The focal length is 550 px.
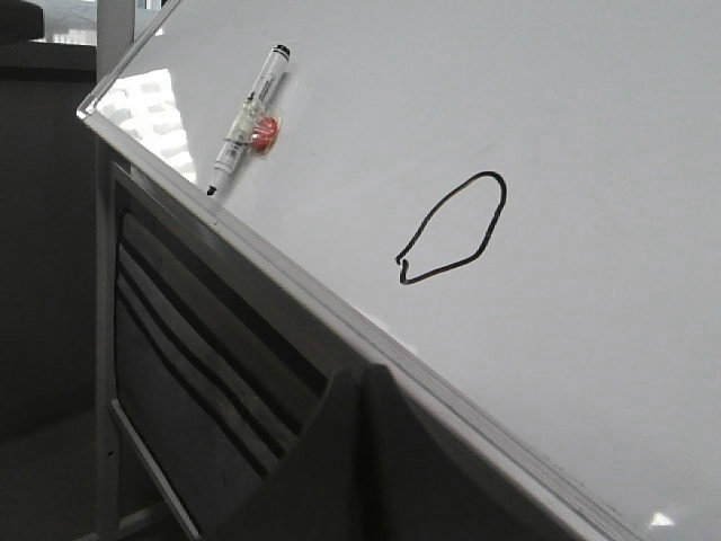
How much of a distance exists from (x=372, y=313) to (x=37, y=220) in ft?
2.96

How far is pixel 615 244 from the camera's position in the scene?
0.28 m

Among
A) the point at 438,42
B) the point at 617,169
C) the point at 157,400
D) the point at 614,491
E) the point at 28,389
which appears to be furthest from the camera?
the point at 28,389

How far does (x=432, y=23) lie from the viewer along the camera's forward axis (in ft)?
1.34

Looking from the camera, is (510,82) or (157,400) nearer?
(510,82)

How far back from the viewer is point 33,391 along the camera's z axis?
1.19 metres

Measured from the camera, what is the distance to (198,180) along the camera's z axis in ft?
1.53

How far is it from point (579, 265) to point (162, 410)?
0.56 metres

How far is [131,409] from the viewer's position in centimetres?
79.2

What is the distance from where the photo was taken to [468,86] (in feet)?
1.21

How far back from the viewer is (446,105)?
0.37 m

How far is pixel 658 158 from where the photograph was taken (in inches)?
11.38

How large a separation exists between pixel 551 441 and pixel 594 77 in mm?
208

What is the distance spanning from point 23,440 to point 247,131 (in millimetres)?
1175

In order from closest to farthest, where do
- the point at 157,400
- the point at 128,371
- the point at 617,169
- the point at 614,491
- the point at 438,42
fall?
the point at 614,491 → the point at 617,169 → the point at 438,42 → the point at 157,400 → the point at 128,371

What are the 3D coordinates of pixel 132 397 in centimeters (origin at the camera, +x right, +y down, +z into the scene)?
(-32.6, 19.4, 77.8)

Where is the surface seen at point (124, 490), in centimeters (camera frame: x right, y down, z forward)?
(-43.6, 42.1, 100.9)

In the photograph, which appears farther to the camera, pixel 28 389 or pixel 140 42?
pixel 28 389

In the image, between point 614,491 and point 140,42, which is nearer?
point 614,491

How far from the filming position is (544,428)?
10.31 inches

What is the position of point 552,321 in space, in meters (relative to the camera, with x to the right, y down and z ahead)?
(0.095, 0.032, 0.281)

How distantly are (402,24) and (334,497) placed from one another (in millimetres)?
412

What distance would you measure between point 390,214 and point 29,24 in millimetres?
283
